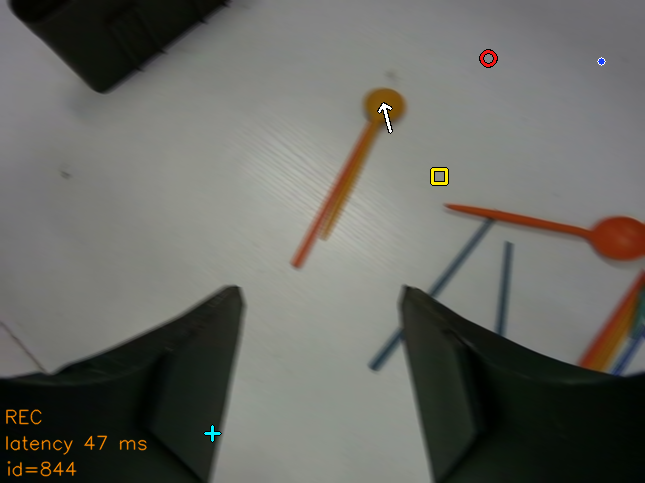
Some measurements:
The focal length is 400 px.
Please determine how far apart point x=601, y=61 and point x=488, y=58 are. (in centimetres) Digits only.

11.4

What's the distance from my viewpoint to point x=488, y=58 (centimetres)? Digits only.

41.7

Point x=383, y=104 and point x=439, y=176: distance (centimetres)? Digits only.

9.4

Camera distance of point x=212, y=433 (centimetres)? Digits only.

11.2

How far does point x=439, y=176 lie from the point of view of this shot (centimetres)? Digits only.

38.2

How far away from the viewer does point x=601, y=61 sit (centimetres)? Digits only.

40.8

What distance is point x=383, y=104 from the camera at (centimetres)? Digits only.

40.1

